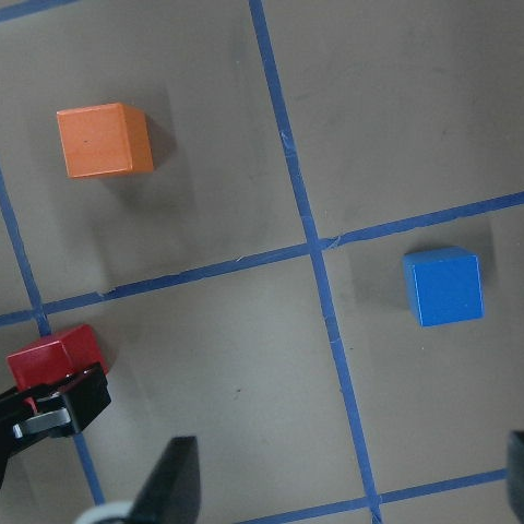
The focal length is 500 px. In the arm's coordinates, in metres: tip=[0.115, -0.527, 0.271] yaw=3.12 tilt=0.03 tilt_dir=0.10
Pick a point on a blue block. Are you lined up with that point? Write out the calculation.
Blue block: at (442, 277)
Spot straight below the gripper: (338, 298)
Gap right in the image ~ 0.077 m
Gap up in the image ~ 0.025 m
Image right, in the arm's axes = (cos(yaw), sin(yaw)) = (cos(3.12), sin(3.12)) = (-1.000, 0.022)
Image up, in the arm's axes = (-sin(yaw), cos(yaw)) = (-0.022, -1.000)
Move = gap right * image right + gap up * image up = 0.077 * (-1.000, 0.022) + 0.025 * (-0.022, -1.000) = (-0.078, -0.023) m
New position = tip + move = (0.115, -0.527) + (-0.078, -0.023) = (0.037, -0.550) m
Length of the move = sqrt((-0.078)**2 + (-0.023)**2) = 0.081 m
Lined up (within 0.02 m)? 0.081 >= 0.02, so no
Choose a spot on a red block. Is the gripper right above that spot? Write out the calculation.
Red block: at (68, 352)
Spot straight below the gripper: (338, 298)
Gap right in the image ~ -0.214 m
Gap up in the image ~ -0.033 m
Image right, in the arm's axes = (cos(yaw), sin(yaw)) = (cos(3.12), sin(3.12)) = (-1.000, 0.022)
Image up, in the arm's axes = (-sin(yaw), cos(yaw)) = (-0.022, -1.000)
Move = gap right * image right + gap up * image up = -0.214 * (-1.000, 0.022) + (-0.033) * (-0.022, -1.000) = (0.215, 0.028) m
New position = tip + move = (0.115, -0.527) + (0.215, 0.028) = (0.330, -0.499) m
Length of the move = sqrt(0.215**2 + 0.028**2) = 0.217 m
Lined up (within 0.02 m)? 0.217 >= 0.02, so no
